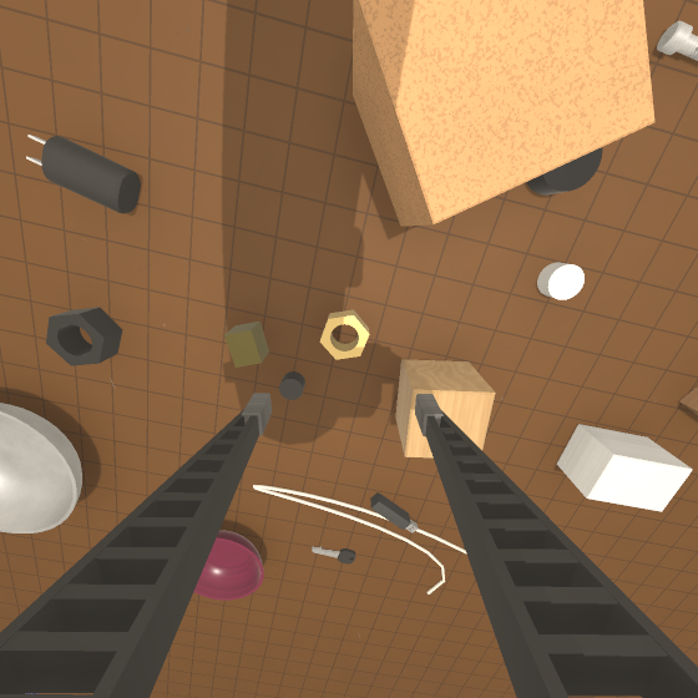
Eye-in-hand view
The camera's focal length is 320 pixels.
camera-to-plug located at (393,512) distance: 29.8 centimeters
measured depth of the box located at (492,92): 11.5 centimeters
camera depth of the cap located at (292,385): 25.1 centimeters
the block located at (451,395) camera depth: 20.7 centimeters
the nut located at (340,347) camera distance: 24.4 centimeters
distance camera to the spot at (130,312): 24.6 centimeters
